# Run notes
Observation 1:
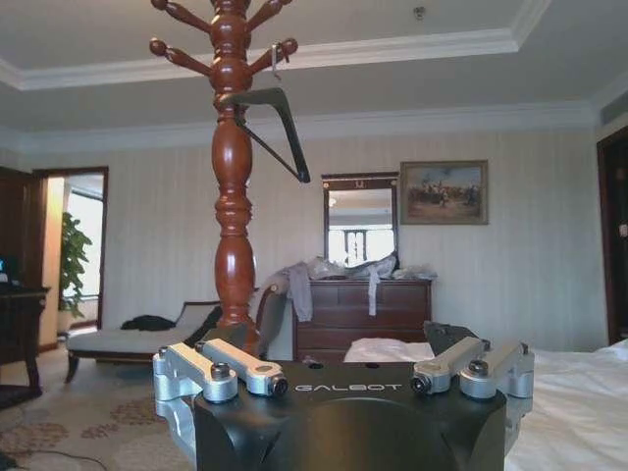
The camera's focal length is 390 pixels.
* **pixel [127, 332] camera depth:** 3.53 m.
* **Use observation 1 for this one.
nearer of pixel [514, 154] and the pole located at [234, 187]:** The pole located at [234, 187].
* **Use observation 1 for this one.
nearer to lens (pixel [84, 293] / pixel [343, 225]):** Pixel [343, 225].
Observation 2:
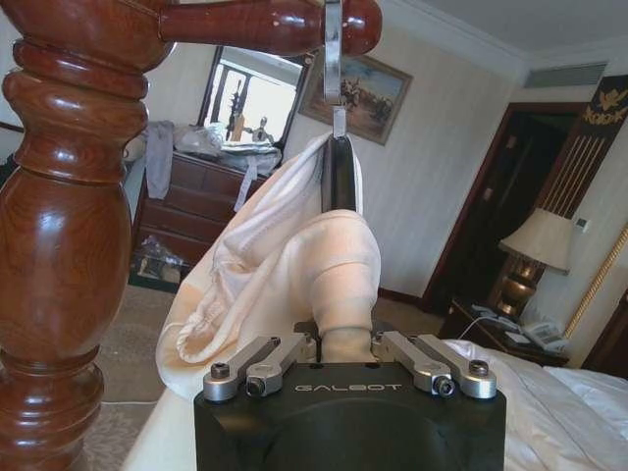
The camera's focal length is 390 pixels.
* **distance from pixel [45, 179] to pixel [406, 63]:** 3.44 m.
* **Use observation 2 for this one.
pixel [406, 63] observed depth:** 3.21 m.
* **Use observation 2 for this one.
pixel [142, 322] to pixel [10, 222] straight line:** 2.22 m.
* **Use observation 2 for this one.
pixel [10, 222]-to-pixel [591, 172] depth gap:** 2.29 m.
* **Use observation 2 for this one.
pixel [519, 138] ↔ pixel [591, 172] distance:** 1.05 m.
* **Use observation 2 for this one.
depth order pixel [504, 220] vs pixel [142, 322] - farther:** Pixel [504, 220].
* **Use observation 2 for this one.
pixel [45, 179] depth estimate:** 0.22 m.
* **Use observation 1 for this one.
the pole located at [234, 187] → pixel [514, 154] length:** 3.59 m.
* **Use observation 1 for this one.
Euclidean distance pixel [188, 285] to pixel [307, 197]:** 1.53 m.
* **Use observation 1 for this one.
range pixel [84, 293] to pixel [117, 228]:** 1.73 m.
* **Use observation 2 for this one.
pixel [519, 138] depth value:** 3.45 m.
